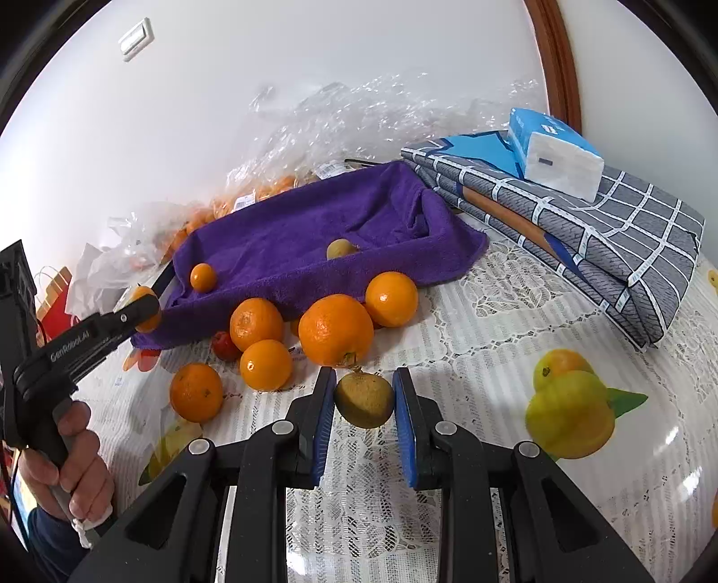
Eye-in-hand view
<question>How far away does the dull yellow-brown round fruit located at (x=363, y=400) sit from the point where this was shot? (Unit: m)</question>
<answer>About 0.103 m</answer>
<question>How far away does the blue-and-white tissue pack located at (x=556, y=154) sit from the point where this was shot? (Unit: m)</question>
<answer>About 0.188 m</answer>
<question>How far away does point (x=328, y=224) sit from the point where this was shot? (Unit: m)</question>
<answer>About 0.292 m</answer>
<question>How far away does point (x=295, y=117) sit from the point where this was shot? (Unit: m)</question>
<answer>About 0.401 m</answer>
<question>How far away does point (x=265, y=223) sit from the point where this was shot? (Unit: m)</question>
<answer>About 0.354 m</answer>
